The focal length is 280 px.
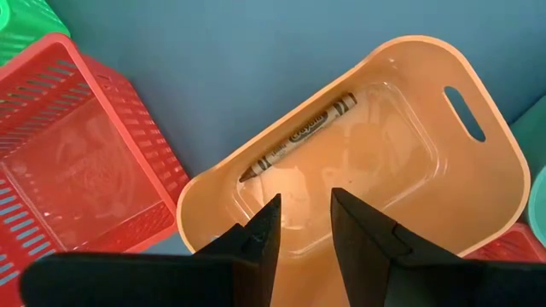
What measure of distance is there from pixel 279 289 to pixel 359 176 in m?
0.091

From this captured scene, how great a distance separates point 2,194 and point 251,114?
0.190m

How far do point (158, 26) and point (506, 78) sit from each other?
0.223 meters

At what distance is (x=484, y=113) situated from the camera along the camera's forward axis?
11.3 cm

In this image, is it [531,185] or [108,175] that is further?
[108,175]

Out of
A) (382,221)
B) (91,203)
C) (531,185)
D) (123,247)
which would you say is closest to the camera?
(382,221)

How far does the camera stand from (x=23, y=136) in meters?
0.185

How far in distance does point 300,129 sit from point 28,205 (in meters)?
0.214

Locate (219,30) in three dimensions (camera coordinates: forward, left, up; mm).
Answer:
(177, 36, 81)

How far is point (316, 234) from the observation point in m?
0.197

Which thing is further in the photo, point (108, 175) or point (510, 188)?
point (108, 175)

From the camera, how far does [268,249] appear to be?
66 millimetres

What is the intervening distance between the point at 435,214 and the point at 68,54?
212 millimetres

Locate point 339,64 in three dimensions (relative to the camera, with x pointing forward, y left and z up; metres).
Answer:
(0.175, -0.041, 0.058)

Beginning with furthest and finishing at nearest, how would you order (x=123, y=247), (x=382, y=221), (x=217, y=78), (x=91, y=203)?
(x=91, y=203) > (x=217, y=78) > (x=123, y=247) > (x=382, y=221)

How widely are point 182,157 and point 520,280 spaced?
7.40 inches

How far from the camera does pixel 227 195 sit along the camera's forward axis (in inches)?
7.05

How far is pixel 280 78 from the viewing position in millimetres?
180

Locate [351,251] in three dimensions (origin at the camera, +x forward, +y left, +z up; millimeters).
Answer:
(83, -23, -29)

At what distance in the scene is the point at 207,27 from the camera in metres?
0.177

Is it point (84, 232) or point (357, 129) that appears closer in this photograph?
point (357, 129)

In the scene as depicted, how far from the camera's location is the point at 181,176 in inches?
6.64

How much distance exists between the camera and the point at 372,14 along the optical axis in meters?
0.168
